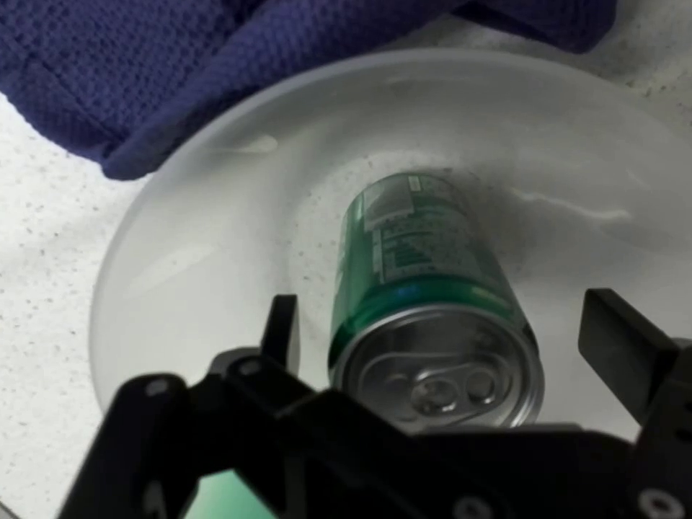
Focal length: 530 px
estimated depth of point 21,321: 10.3 in.
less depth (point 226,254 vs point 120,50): Point 120,50.
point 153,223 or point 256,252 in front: Point 153,223.
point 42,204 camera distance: 9.1 in.
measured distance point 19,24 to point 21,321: 5.6 in.
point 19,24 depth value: 7.6 in.
